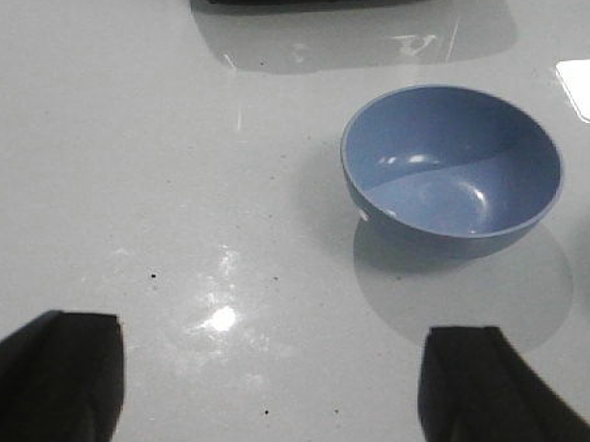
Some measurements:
What's the z-distance of the point at (97, 126) from the camera?
(a) 499 mm (b) 249 mm (c) 1003 mm
-> (a) 499 mm
From the camera, how far is the point at (402, 339)?
(a) 257 mm (b) 174 mm (c) 379 mm (d) 118 mm
-> (c) 379 mm
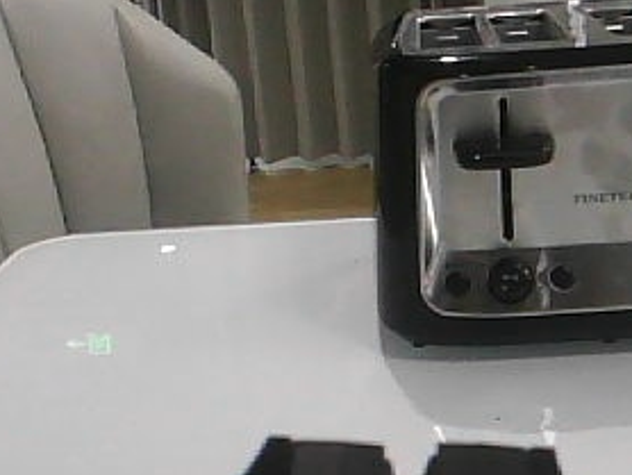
What's the z-distance of the point at (549, 130) from the camera?
(a) 331 mm (b) 598 mm (c) 1079 mm
-> (b) 598 mm
From the camera, how far is the point at (158, 453)?
(a) 890 mm (b) 1398 mm (c) 566 mm
-> (c) 566 mm
